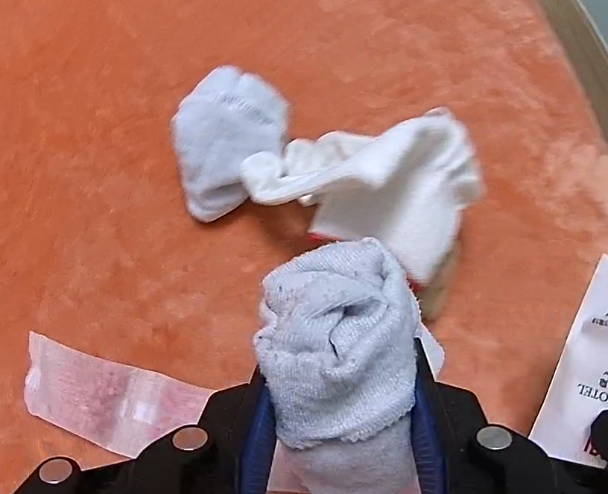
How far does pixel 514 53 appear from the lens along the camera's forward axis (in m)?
0.336

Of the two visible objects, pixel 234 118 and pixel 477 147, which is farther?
pixel 477 147

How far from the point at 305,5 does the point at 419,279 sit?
0.241 metres

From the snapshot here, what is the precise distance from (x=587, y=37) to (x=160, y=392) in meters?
1.669

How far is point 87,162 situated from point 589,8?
5.592 feet

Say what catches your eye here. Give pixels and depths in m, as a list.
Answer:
- rolled sock [334,344]: 0.097 m
- bed [40,45]: 0.263 m

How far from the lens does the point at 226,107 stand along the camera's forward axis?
0.209 meters

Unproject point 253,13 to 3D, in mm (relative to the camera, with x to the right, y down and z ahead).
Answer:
(-39, -168, 302)

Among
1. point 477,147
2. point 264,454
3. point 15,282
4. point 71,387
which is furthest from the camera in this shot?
point 477,147

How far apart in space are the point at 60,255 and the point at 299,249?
4.81 inches

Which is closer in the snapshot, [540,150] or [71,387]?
[71,387]

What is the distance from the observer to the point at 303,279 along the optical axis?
104 millimetres

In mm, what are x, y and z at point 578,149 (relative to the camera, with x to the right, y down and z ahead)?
(211, -75, 303)

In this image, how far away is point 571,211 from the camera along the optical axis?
0.273 meters

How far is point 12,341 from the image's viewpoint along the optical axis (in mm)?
185

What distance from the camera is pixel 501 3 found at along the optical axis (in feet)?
1.219

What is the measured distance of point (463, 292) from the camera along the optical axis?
233 mm

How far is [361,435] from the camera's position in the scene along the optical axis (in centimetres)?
9.6
